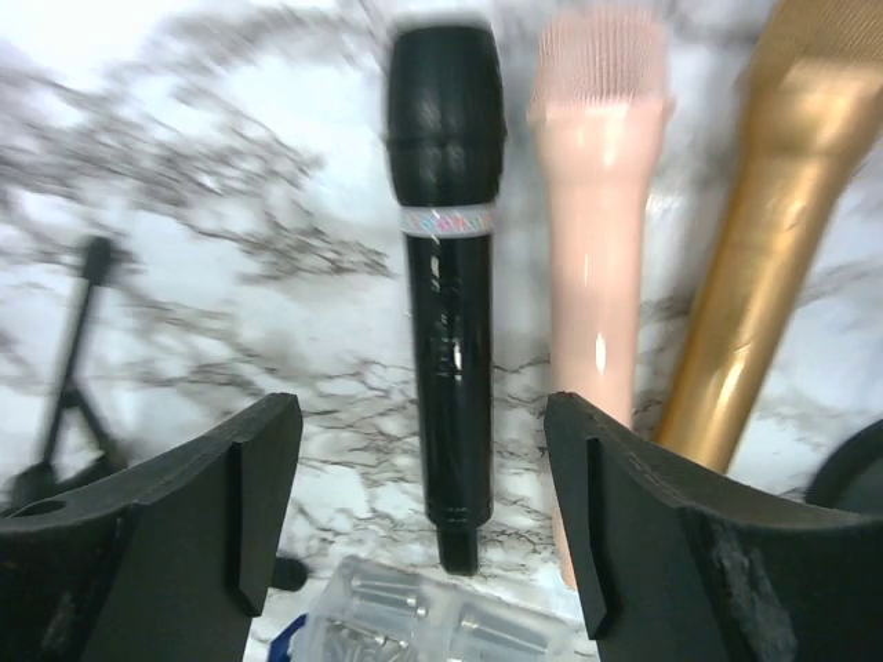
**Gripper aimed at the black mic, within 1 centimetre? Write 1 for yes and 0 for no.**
0

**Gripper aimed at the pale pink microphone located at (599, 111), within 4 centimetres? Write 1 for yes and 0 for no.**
0

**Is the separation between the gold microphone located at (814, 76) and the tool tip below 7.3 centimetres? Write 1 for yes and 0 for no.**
0

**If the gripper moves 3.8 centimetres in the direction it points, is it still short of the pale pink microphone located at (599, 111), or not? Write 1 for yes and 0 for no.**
1

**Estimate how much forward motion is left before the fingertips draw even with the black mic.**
about 8.7 centimetres

